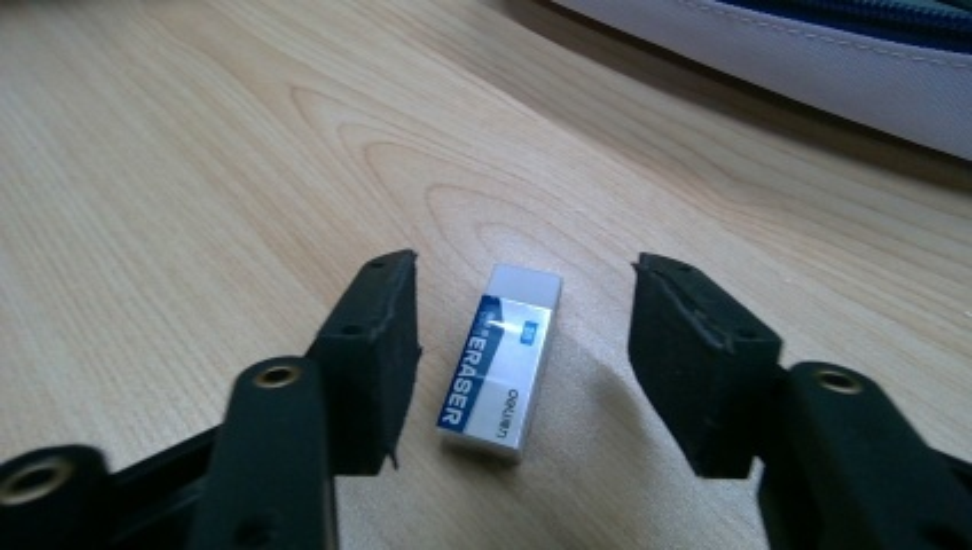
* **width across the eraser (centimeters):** 1.7
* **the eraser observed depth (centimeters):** 10.3
